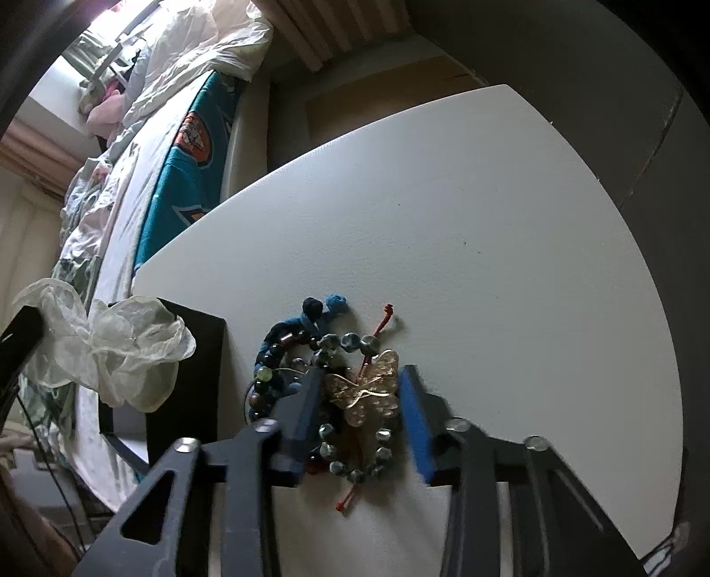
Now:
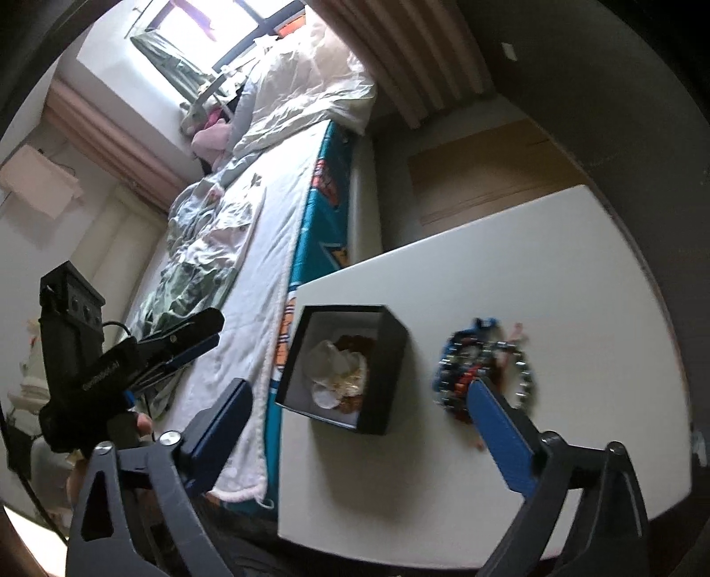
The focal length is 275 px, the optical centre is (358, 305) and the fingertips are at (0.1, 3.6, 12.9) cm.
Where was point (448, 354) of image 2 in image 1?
[261, 365]
